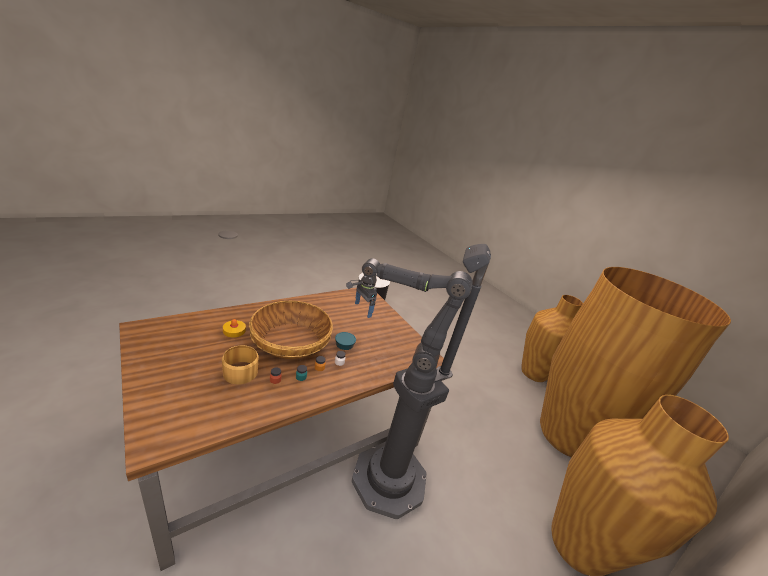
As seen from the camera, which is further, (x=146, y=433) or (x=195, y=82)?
(x=195, y=82)

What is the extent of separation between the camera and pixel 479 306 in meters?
4.412

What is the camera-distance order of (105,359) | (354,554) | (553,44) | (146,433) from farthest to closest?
1. (553,44)
2. (105,359)
3. (354,554)
4. (146,433)

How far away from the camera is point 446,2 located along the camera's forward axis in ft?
12.693

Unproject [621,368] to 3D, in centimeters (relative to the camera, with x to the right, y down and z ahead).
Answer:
(141.1, 47.8, 209.9)

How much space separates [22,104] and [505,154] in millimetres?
5454

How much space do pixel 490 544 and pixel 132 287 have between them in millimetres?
3656

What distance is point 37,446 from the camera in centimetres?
200.0

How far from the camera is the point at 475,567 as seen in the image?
1891 mm

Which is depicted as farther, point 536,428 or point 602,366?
point 536,428

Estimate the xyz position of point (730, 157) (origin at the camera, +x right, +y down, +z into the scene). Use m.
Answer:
(2.822, -1.063, 2.877)

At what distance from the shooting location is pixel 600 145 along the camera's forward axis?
3651mm

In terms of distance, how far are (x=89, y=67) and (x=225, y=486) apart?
15.093ft

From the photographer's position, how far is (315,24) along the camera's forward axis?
478.3 centimetres

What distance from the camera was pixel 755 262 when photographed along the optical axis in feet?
9.309

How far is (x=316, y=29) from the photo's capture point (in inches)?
189.70

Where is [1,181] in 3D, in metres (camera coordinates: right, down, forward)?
(-4.249, -1.183, 3.924)

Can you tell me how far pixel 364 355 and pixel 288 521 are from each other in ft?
3.184

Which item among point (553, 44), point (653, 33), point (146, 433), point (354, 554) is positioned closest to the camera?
point (146, 433)

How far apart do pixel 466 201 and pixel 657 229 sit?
7.978 ft

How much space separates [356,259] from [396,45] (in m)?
3.485

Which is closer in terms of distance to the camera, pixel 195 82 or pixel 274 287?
pixel 274 287

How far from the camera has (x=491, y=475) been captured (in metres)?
2.389
